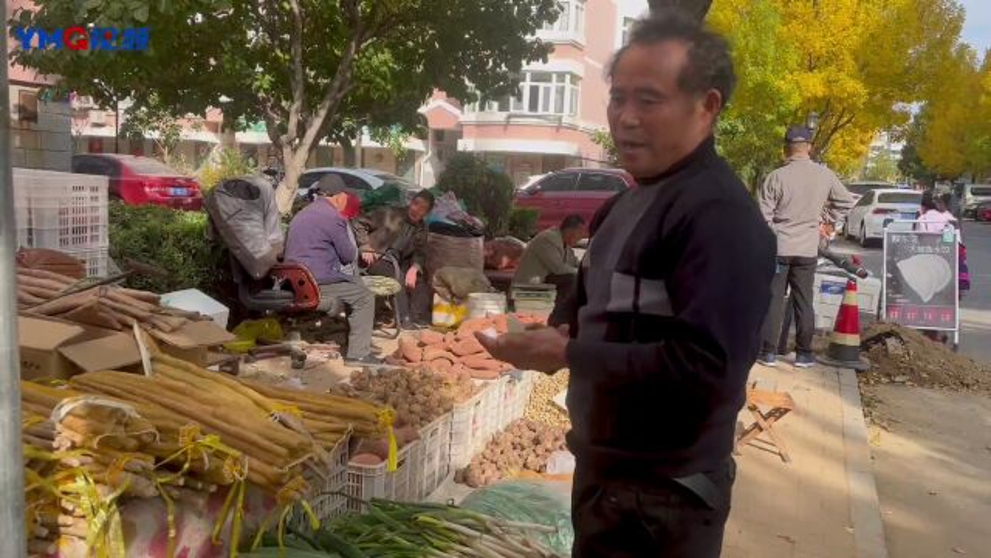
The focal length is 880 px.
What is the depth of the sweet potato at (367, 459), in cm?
387.4
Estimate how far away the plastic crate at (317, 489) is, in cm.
351.2
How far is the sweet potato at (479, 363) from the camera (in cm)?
605.1
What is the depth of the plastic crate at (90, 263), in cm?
582.4
